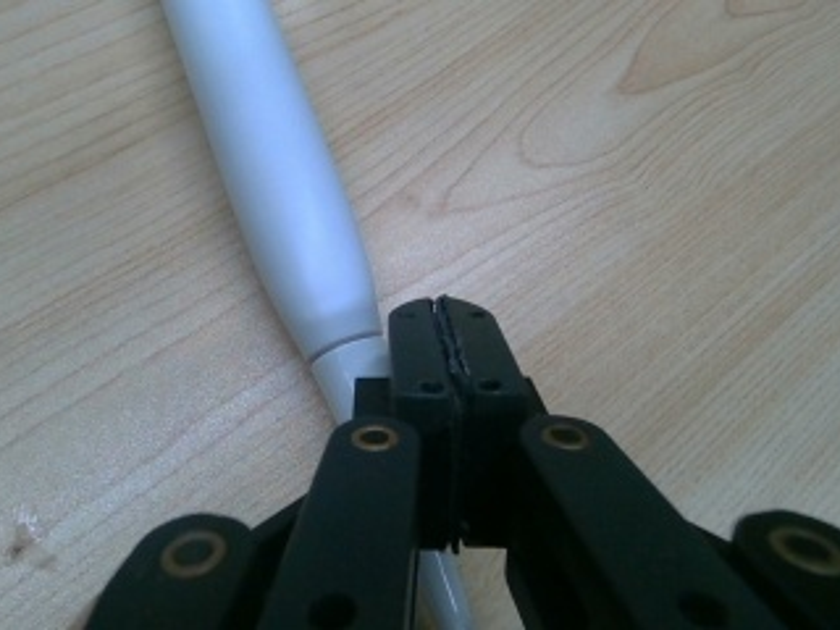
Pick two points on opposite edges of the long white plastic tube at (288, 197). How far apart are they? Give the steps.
Actual size ≈ 2.2 cm
Edges: (240, 215), (336, 180)
Size in the image = √((336 − 240)² + (215 − 180)²) = 102 px
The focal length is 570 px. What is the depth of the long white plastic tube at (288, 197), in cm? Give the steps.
Distance from the camera = focal length × actual size ÷ size in the image = 570 × 2.2 ÷ 102 = 12.3 cm
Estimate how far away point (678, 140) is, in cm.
16.3
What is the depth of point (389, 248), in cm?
13.9
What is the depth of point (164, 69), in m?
0.147
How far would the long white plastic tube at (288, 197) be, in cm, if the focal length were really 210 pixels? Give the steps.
Distance from the camera = focal length × actual size ÷ size in the image = 210 × 2.2 ÷ 102 = 4.5 cm
